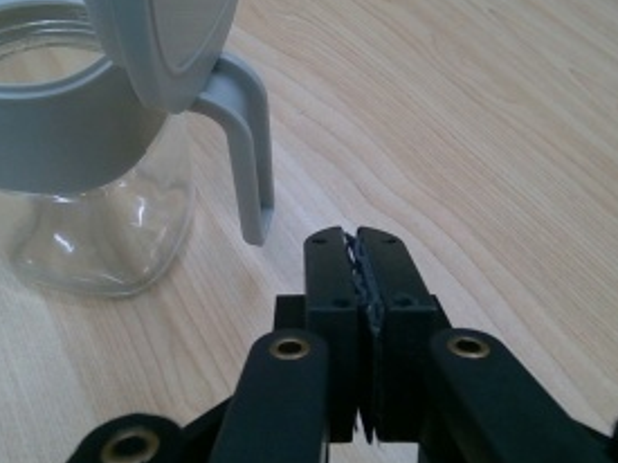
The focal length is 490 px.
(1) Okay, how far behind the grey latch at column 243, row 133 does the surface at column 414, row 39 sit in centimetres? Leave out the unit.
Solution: 17.5
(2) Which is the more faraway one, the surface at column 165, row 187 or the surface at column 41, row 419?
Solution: surface at column 165, row 187
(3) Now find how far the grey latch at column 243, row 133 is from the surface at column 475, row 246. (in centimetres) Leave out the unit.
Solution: 13.4
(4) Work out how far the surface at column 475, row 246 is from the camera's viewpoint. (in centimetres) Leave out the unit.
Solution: 23.0
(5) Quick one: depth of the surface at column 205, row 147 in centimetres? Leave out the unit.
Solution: 25.0
